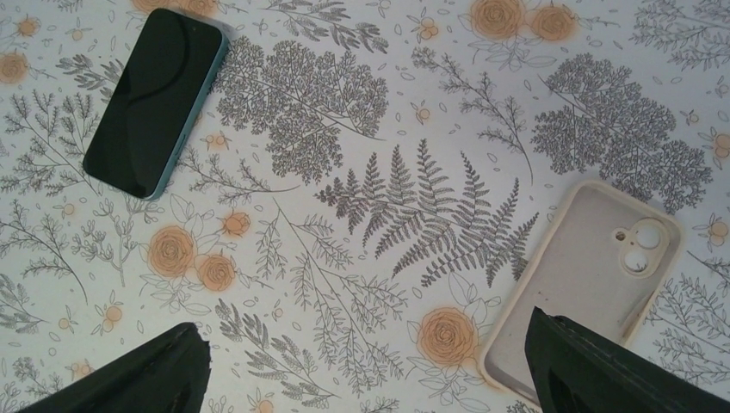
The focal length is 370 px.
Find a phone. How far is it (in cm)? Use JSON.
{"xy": [168, 75], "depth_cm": 28.8}
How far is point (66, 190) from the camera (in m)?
0.297
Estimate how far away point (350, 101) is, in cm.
28.0
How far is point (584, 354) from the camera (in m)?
0.075
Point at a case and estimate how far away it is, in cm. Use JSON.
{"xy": [599, 267], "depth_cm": 24.8}
